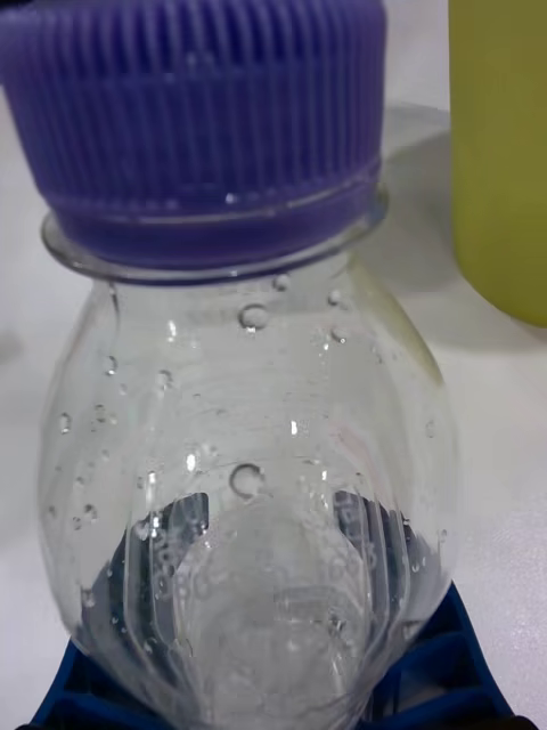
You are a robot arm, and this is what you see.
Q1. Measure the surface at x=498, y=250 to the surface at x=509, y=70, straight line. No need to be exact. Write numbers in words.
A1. Ninety-six millimetres.

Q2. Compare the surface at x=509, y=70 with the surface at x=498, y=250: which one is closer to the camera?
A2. The surface at x=509, y=70.

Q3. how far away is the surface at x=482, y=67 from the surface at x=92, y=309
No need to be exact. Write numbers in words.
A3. Two hundred ninety-three millimetres.

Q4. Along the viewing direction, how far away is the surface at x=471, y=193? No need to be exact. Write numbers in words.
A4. Two hundred fifty-one millimetres.

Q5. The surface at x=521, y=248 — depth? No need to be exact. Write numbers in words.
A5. Two hundred forty-two millimetres.

